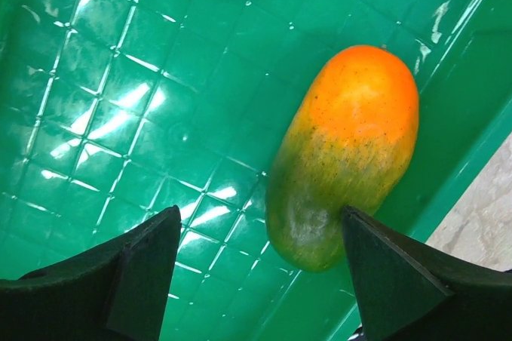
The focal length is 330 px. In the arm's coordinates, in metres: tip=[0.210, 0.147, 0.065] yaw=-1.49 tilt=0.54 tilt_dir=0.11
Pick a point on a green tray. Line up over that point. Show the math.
Green tray: at (124, 84)
Spot straight below the gripper: (262, 203)
Gap right in the image ≈ -0.076 m
Gap up in the image ≈ 0.059 m
Image right, in the arm's axes = (cos(yaw), sin(yaw)) = (cos(-1.49), sin(-1.49)) = (0.081, -0.997)
Image up, in the arm's axes = (-sin(yaw), cos(yaw)) = (0.997, 0.081)
Move = gap right × image right + gap up × image up = -0.076 × (0.081, -0.997) + 0.059 × (0.997, 0.081) = (0.053, 0.081) m
Target = tip + move = (0.210, 0.147) + (0.053, 0.081) = (0.263, 0.228) m
Length of the move = √(0.053² + 0.081²) = 0.097 m
Already lined up (within 0.02 m)? 0.097 ≥ 0.02, so no
